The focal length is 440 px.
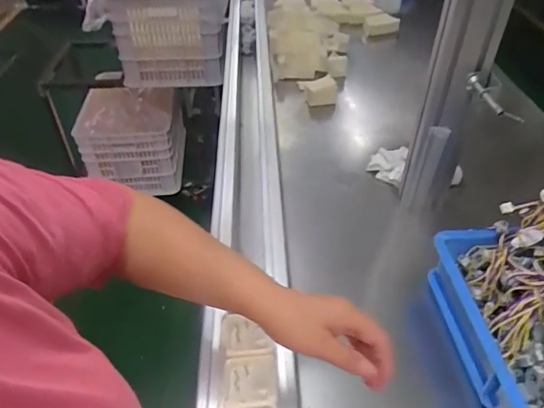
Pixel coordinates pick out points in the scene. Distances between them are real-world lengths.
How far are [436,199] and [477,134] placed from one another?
343mm

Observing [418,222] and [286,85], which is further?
[286,85]

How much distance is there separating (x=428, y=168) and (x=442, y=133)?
0.303 ft

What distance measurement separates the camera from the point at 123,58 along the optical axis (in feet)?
4.99

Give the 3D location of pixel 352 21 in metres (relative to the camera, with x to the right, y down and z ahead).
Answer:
(0.285, -0.650, 1.574)

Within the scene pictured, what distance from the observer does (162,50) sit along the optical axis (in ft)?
4.90

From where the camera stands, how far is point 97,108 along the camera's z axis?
174.7 cm

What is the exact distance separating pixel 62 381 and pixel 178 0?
4.718 ft

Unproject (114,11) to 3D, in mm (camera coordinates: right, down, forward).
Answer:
(-521, -634, 1461)

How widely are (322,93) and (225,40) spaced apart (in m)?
0.52

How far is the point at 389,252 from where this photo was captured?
100.7cm

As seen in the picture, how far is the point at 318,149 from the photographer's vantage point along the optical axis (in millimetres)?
1072

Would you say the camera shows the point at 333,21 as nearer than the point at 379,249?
No

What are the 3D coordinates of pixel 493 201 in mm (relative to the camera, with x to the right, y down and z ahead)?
(741, -9, 1480)

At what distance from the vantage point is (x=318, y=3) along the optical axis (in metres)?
1.84

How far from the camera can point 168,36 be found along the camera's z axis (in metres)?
1.49

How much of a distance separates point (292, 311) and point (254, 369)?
119 millimetres

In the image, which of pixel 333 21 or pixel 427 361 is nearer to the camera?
pixel 427 361

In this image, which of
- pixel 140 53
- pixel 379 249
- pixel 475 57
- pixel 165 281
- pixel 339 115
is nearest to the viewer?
pixel 165 281

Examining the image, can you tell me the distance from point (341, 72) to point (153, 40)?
0.64 meters

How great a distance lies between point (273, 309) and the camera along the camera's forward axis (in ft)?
1.27

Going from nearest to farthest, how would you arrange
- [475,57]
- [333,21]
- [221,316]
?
[221,316]
[475,57]
[333,21]

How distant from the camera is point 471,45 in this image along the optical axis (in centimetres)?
62.0
